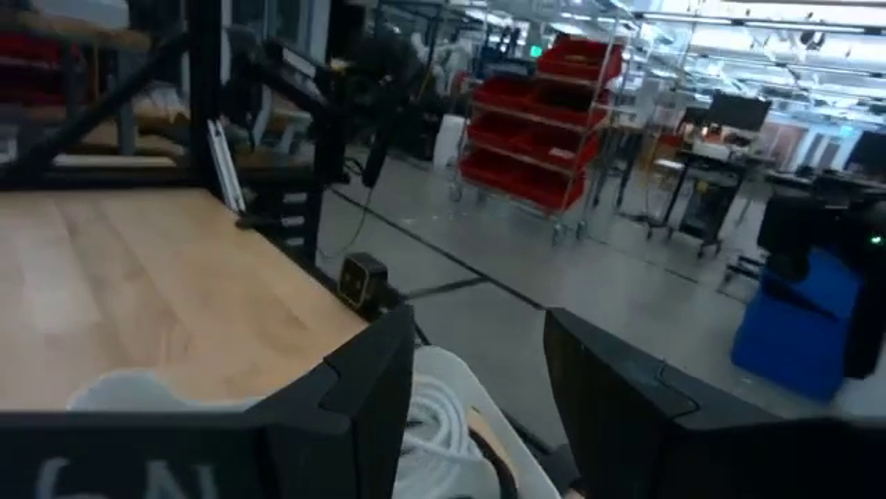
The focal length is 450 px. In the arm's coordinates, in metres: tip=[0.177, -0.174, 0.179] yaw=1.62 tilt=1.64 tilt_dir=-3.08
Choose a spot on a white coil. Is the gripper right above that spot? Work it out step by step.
White coil: pixel (446, 416)
Where the gripper would land: below the picture
Offset right in the picture ≈ 0.006 m
Offset up in the picture ≈ 0.078 m
Picture right, in the arm's axes = (cos(yaw), sin(yaw)) = (cos(1.62), sin(1.62)) = (-0.049, 0.999)
Picture up, in the arm's axes = (-sin(yaw), cos(yaw)) = (-0.999, -0.049)
Move = offset right × picture right + offset up × picture up = 0.006 × (-0.049, 0.999) + 0.078 × (-0.999, -0.049) = (-0.078, 0.002) m
Goal = tip + move = (0.177, -0.174) + (-0.078, 0.002) = (0.099, -0.172) m
Length of the move = √((-0.078)² + 0.002²) = 0.078 m
Lined up (within 0.02 m)? 0.078 ≥ 0.02, so no
